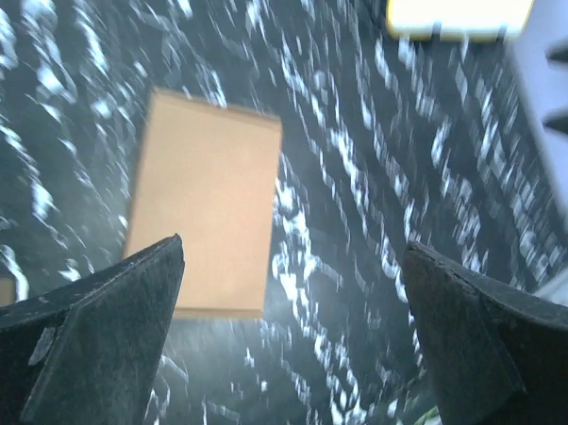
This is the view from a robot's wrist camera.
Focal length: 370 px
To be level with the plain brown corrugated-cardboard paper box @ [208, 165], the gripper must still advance 16.9 centimeters.
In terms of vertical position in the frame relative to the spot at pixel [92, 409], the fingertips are further up.
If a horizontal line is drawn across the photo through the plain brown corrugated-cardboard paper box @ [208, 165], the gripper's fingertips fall below it.
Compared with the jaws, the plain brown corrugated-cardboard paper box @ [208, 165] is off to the left.
